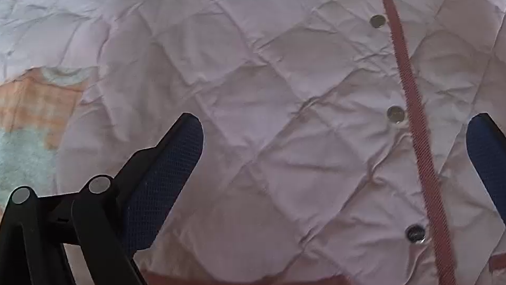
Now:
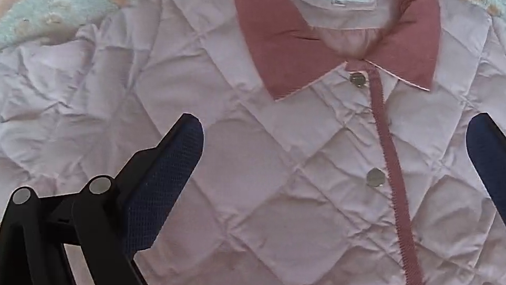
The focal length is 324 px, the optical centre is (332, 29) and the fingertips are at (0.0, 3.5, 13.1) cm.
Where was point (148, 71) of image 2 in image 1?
out of view
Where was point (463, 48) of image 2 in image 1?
out of view
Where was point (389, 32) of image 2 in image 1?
out of view
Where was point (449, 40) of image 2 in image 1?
out of view
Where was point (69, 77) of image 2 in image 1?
out of view
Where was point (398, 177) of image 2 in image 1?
[396, 23]
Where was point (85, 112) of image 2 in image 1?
out of view
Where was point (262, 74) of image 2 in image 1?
out of view
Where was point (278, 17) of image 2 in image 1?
out of view
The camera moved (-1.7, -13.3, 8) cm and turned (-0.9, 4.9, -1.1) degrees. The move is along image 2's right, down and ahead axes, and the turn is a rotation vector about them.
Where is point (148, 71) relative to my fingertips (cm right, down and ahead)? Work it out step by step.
Match in image 1: out of view, so can't triangulate
Depth by eye ≈ 24.8 cm
Right of the camera ≈ -16.0 cm
Down from the camera ≈ 3.7 cm
From the fingertips = (right, down, depth) - fingertips = (-16.0, 3.7, 24.8) - (0.0, 3.5, 13.1) = (-16.0, 0.2, 11.7) cm
Between the fingers? no
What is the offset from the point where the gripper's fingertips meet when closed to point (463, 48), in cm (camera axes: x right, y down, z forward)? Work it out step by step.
Match in image 1: out of view, so can't triangulate
Depth by eye ≈ 33.8 cm
Right of the camera ≈ 14.4 cm
Down from the camera ≈ 2.1 cm
From the fingertips = (right, down, depth) - fingertips = (14.4, 2.1, 33.8) - (0.0, 3.5, 13.1) = (14.4, -1.4, 20.7) cm
Between the fingers? no
